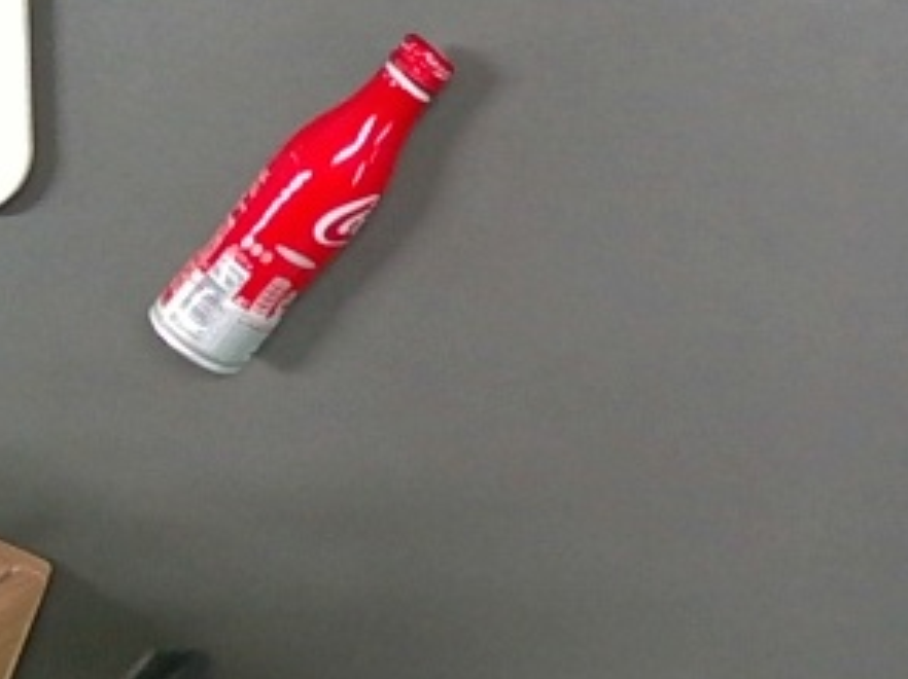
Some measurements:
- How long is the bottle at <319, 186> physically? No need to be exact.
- That's around 7 inches.
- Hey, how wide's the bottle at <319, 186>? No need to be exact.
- The bottle at <319, 186>: about 2 inches.
